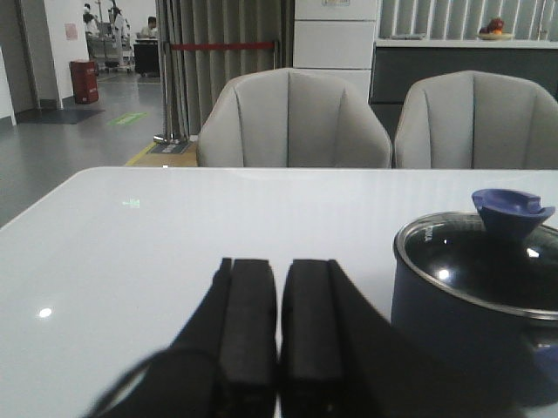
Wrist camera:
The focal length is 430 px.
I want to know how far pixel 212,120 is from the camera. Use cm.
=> 104.8 centimeters.
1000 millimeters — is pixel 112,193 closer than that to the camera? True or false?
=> True.
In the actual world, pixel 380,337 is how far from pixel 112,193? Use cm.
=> 71.9 centimeters.
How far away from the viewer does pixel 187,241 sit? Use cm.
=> 57.5 centimeters.
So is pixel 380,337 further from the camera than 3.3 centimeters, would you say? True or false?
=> True.
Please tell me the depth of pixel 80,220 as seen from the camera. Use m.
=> 0.628 meters.
